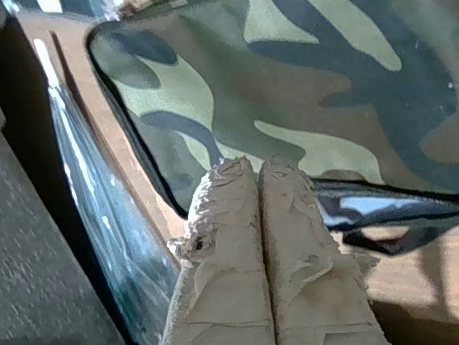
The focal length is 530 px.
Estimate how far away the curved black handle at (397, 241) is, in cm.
59.2
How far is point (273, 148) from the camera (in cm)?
43.0
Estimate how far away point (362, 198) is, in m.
0.435
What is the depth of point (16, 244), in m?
0.806
